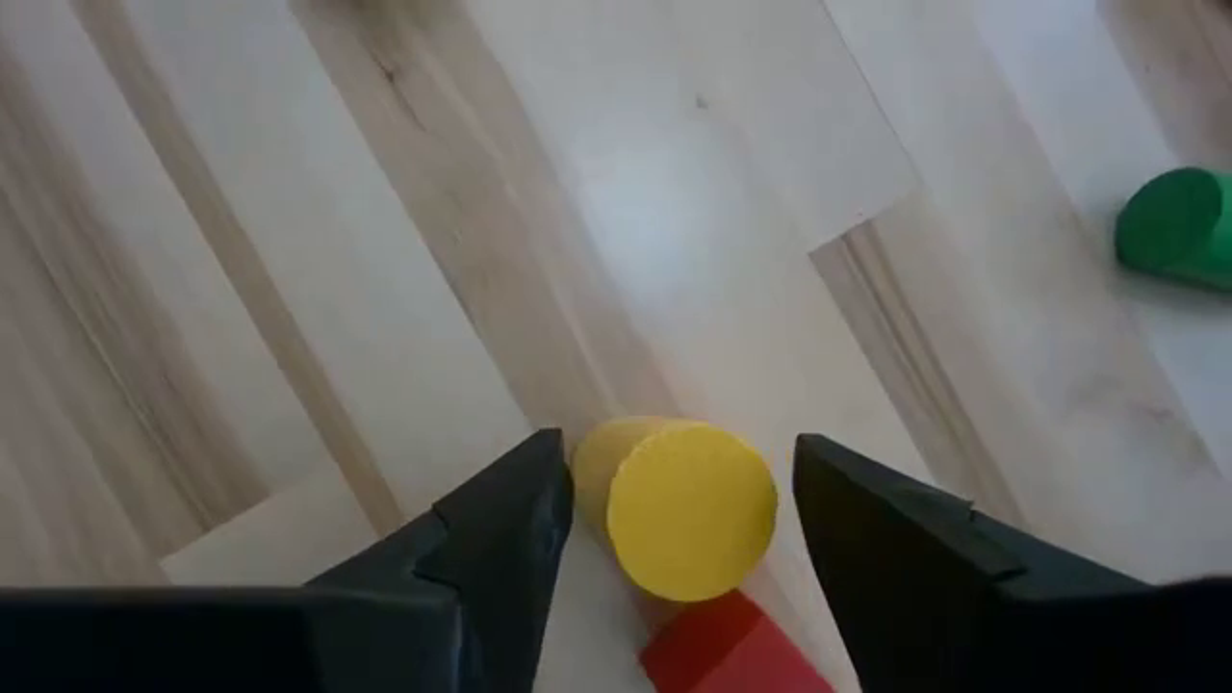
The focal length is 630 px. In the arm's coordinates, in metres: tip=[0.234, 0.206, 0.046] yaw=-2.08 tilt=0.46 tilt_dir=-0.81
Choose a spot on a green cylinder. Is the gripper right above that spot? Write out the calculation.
Green cylinder: at (1175, 222)
Spot straight below the gripper: (687, 455)
Offset right in the picture ≈ 0.151 m
Offset up in the picture ≈ 0.059 m
Picture right, in the arm's axes = (cos(yaw), sin(yaw)) = (cos(-2.08), sin(-2.08)) = (-0.487, -0.873)
Picture up, in the arm's axes = (-sin(yaw), cos(yaw)) = (0.873, -0.487)
Move = offset right * picture right + offset up * picture up = 0.151 * (-0.487, -0.873) + 0.059 * (0.873, -0.487) = (-0.022, -0.161) m
New position = tip + move = (0.234, 0.206) + (-0.022, -0.161) = (0.212, 0.045) m
Length of the move = sqrt((-0.022)^2 + (-0.161)^2) = 0.162 m
Lined up (within 0.02 m)? 0.162 >= 0.02, so no
